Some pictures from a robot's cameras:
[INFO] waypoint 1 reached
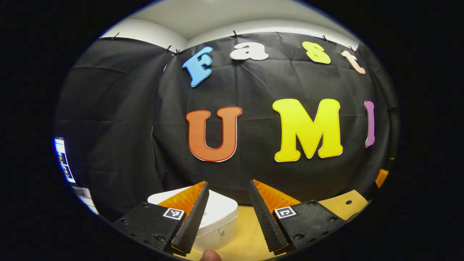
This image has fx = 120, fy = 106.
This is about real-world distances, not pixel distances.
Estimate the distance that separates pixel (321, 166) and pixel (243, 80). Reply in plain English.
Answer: About 63.1cm, straight-line.
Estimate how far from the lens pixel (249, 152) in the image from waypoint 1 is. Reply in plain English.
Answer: I'd estimate 51.6cm.
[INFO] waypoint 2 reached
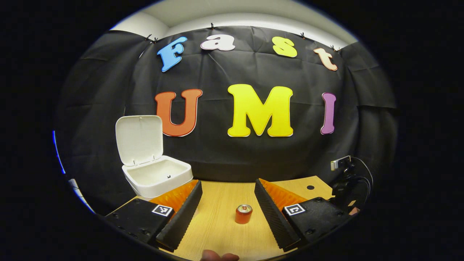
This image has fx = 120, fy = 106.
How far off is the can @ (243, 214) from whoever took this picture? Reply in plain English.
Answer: 32.3cm from the camera.
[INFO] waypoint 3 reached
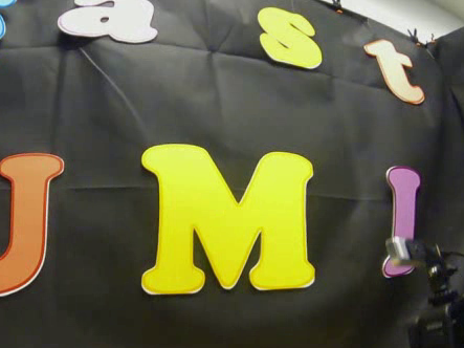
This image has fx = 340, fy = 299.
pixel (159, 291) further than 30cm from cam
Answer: yes
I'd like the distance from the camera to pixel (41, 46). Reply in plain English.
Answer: The camera is 62.2cm from pixel (41, 46).
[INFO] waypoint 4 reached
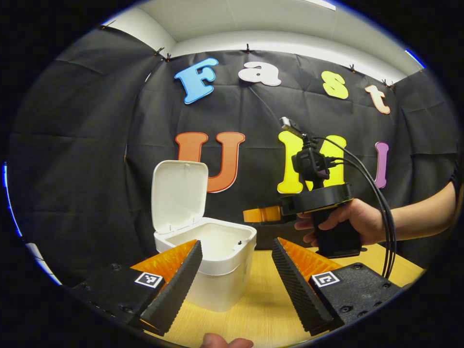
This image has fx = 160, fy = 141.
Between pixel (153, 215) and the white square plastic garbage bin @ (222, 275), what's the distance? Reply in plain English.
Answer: Roughly 19.7cm.
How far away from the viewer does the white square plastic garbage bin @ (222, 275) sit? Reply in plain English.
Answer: Roughly 22.6cm from the viewpoint.
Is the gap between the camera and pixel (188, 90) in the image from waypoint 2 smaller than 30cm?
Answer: no
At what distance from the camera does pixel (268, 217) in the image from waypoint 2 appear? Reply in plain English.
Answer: It's roughly 7.8cm from the lens.
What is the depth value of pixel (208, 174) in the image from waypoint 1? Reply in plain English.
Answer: Roughly 57.9cm.
